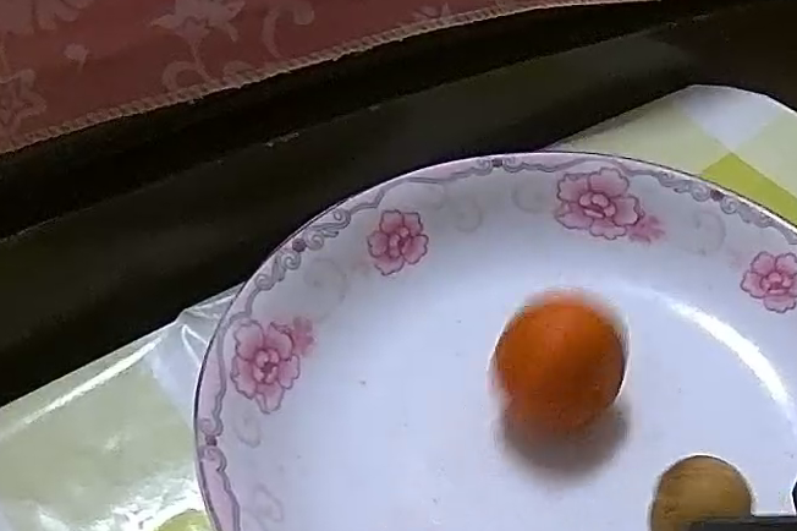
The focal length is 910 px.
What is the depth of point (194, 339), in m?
0.26
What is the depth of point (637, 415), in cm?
24.4
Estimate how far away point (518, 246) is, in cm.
27.6
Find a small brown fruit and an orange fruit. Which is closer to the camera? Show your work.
Small brown fruit: pixel (699, 498), depth: about 19.8 cm
Orange fruit: pixel (559, 366), depth: about 22.3 cm
Depths: 19.8 < 22.3
Closer to the camera: small brown fruit
